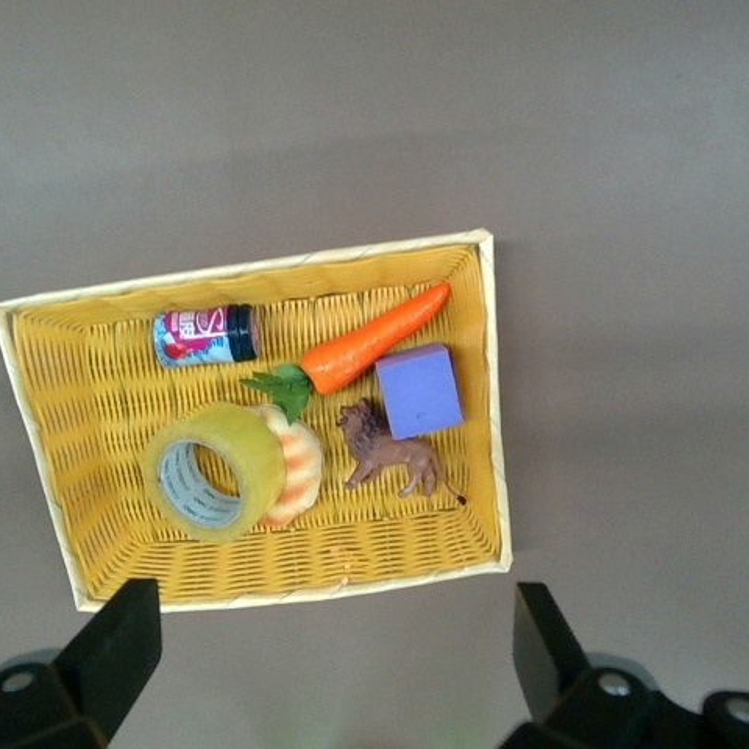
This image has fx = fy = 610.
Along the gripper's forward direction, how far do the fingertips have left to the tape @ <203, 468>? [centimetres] Close to 39.4cm.
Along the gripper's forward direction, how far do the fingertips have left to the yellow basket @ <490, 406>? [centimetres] Close to 32.6cm.
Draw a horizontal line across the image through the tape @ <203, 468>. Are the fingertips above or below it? The fingertips appear below the tape @ <203, 468> in the image.
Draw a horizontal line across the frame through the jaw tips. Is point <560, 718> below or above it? Point <560, 718> appears below the jaw tips in the frame.
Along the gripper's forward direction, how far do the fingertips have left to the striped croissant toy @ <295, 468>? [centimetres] Close to 35.8cm.
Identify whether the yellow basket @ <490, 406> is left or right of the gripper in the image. Confirmed: right.
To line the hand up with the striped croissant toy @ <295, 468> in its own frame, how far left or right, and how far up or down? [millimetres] You'd move 62mm to the left and 62mm down.
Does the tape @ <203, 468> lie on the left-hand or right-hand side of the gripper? Confirmed: left.
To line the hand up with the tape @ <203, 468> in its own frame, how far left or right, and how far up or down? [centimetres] It's 15.3cm to the left and 7.2cm down in the gripper's frame.
